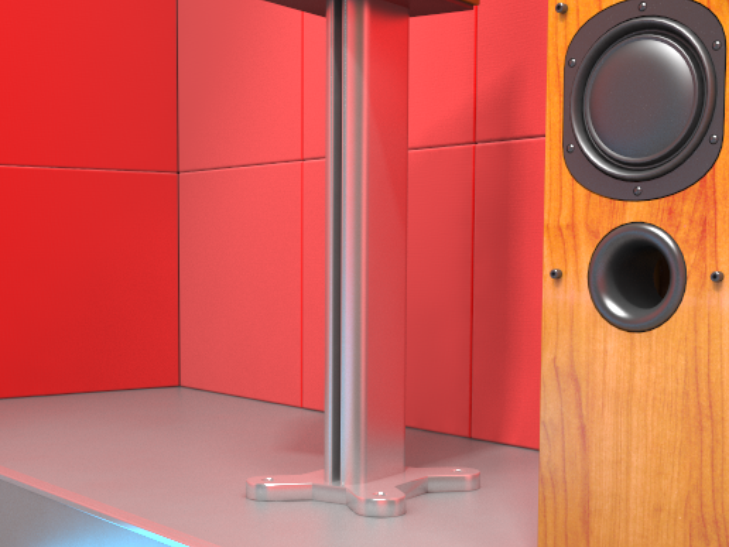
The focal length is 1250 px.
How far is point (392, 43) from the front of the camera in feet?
5.38

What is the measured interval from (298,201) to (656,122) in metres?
1.45

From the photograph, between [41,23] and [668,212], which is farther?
[41,23]

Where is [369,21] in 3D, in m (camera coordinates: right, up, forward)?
(0.01, 0.31, 1.59)

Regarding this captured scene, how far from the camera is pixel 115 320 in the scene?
9.27 ft

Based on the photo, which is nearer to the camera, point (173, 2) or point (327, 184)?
point (327, 184)

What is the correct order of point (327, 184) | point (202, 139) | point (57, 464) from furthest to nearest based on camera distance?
point (202, 139)
point (57, 464)
point (327, 184)

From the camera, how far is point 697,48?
1119mm

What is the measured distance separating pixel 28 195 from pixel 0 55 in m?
0.30

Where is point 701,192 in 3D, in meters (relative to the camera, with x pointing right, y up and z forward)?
(0.29, 0.07, 1.12)

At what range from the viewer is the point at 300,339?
99.9 inches

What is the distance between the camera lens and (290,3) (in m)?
1.63

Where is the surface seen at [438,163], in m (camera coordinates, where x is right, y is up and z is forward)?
(0.13, 0.19, 2.21)

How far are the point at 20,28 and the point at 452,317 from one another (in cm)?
118

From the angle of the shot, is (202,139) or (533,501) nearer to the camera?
(533,501)

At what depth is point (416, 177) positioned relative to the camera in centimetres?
225

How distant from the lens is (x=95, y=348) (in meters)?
2.79

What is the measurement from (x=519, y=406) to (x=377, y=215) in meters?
0.57

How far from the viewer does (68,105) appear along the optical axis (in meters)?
2.75

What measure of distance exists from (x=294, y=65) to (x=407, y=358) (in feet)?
2.19

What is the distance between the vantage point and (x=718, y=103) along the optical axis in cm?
111

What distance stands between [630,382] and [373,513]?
1.47ft

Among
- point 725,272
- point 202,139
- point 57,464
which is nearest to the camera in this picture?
point 725,272
